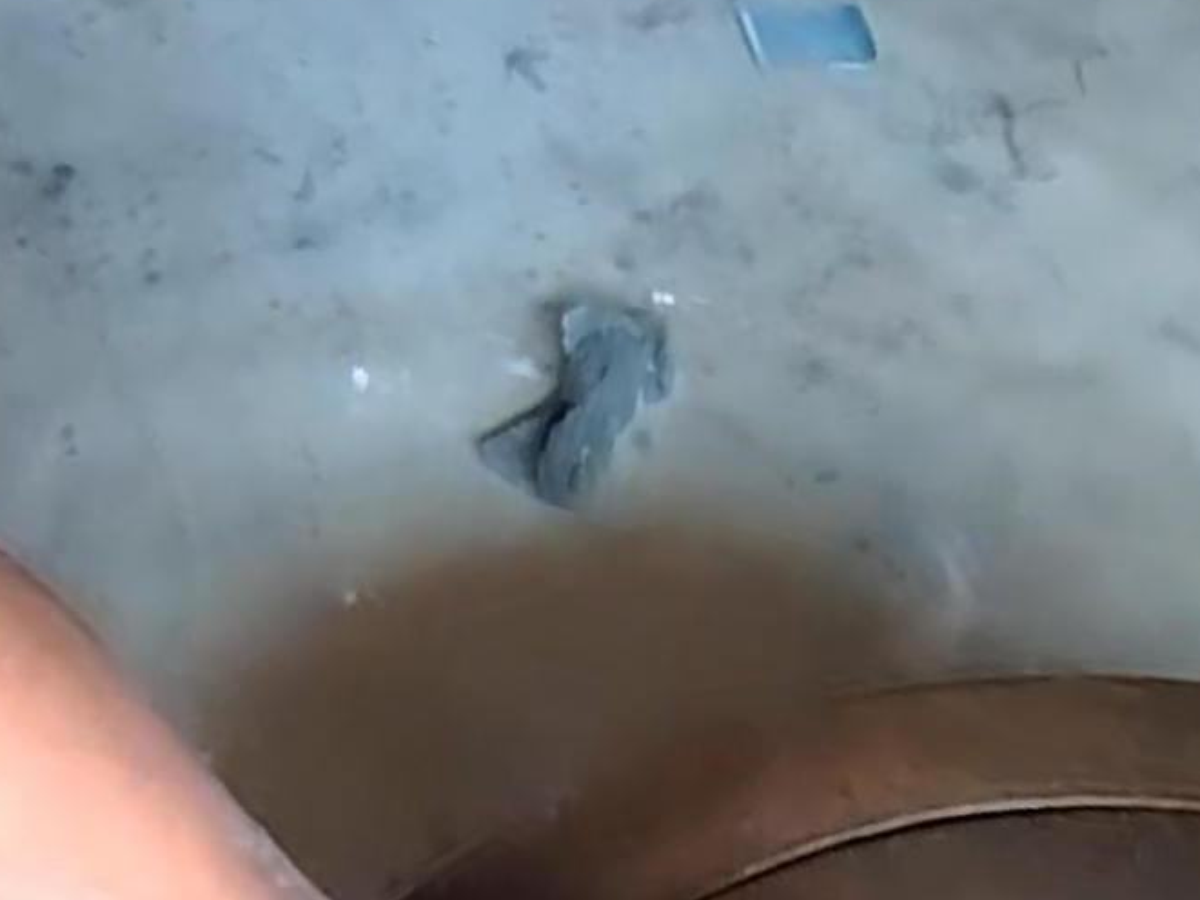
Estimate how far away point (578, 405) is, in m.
0.954
